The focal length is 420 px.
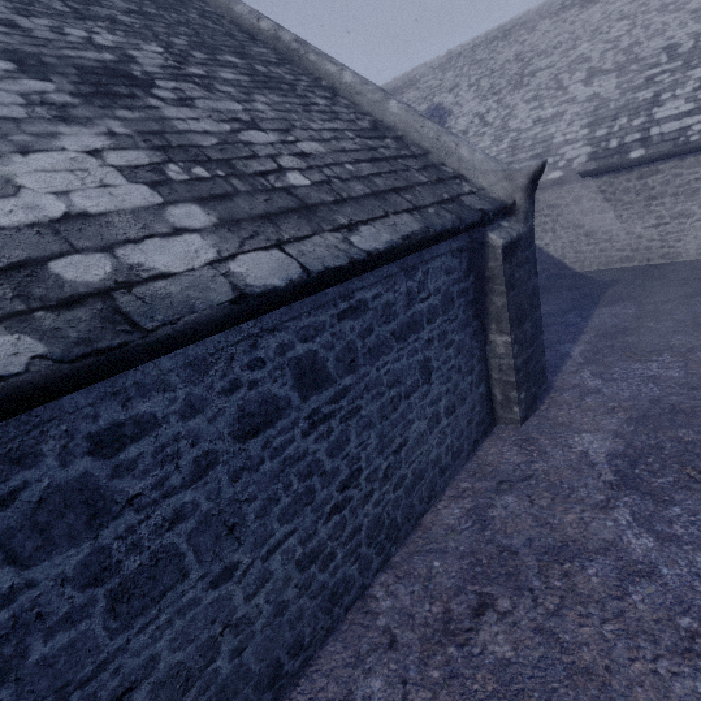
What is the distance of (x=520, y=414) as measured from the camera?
5709mm

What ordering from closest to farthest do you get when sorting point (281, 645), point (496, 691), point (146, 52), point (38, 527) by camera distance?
point (38, 527), point (496, 691), point (281, 645), point (146, 52)

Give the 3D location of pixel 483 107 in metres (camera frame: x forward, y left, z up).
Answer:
(16.33, -4.99, 9.12)

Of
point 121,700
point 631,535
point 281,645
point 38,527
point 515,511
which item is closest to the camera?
point 38,527

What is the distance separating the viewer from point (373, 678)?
2.96 meters

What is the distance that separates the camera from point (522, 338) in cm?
559

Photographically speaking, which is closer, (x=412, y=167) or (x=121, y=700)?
(x=121, y=700)

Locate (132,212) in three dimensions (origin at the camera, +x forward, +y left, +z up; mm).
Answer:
(2710, 1408, 879)

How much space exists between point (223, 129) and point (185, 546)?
143 inches

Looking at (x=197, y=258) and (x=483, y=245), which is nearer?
(x=197, y=258)

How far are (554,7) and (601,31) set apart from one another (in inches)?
126

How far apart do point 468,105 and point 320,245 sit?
16917 mm

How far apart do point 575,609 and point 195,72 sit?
6.34 metres

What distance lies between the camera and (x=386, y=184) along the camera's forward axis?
15.0 feet

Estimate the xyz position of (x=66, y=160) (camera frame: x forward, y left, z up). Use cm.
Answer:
(283, 190, 126)

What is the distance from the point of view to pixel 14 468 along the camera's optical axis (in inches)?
71.5

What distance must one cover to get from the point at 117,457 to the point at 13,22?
14.4 ft

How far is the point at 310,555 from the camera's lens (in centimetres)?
319

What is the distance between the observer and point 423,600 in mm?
3495

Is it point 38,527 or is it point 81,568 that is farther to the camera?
point 81,568

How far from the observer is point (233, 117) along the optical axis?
429cm

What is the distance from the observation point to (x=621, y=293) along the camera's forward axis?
10327 millimetres

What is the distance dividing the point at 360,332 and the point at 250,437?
1.37 m
